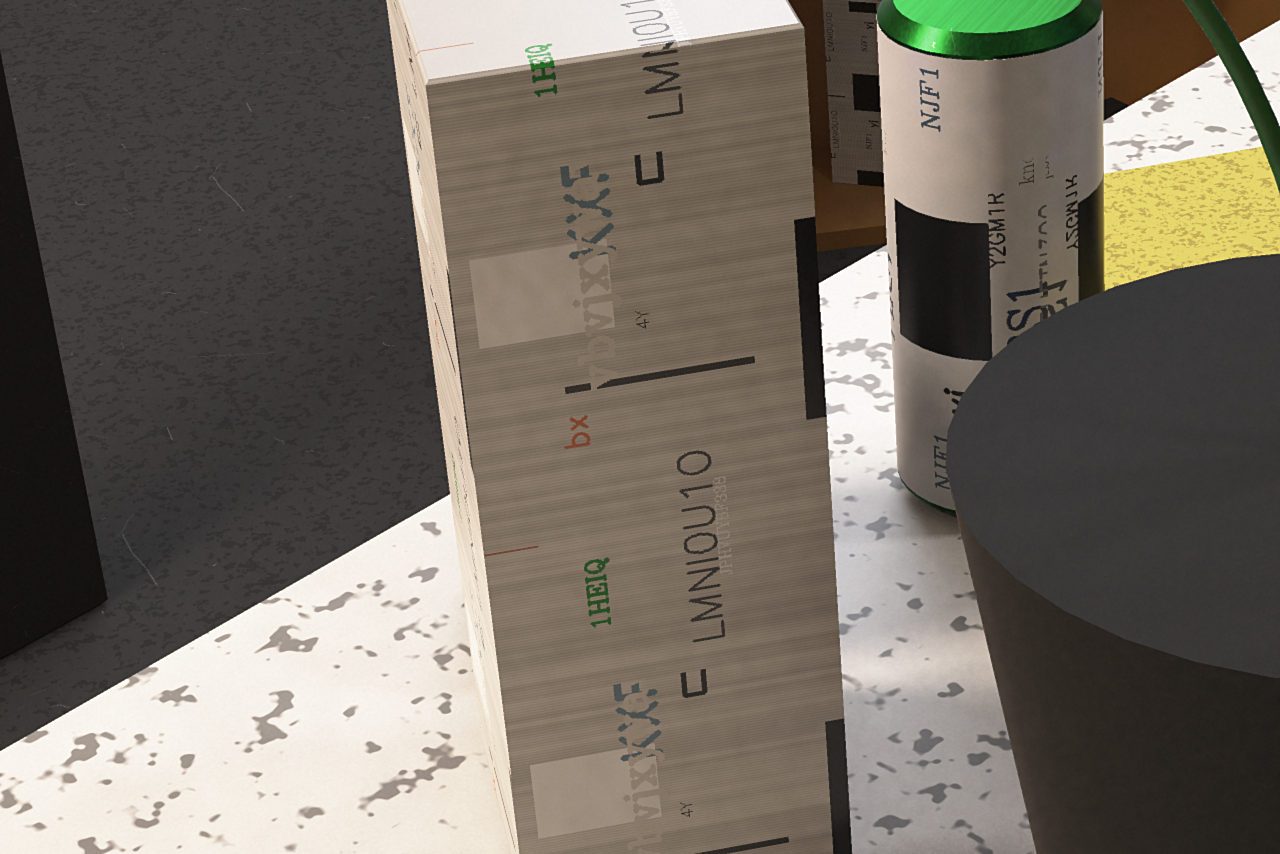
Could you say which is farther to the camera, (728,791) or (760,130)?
(728,791)

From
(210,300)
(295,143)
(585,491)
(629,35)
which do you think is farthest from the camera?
(295,143)

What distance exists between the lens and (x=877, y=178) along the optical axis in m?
2.64

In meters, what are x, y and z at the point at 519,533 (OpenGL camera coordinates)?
(-0.024, -0.021, -0.645)

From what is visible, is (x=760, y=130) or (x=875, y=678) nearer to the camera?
(x=760, y=130)

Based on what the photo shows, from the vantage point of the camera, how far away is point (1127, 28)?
2690mm

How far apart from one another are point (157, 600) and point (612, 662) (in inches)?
63.04

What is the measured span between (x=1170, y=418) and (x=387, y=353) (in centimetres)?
192.8

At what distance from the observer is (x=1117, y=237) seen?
35.07 inches

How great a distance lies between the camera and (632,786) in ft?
2.23

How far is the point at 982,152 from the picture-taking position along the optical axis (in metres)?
0.76

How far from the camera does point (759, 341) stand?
634mm

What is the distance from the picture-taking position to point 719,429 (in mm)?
642

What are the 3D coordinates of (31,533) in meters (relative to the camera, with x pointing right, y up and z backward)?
(-0.403, -0.071, -2.163)

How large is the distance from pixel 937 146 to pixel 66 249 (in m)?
2.01

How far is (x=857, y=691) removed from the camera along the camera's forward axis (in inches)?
29.98

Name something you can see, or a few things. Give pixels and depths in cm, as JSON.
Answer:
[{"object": "can", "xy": [983, 194], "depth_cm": 76.7}]

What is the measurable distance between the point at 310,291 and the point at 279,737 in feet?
6.08
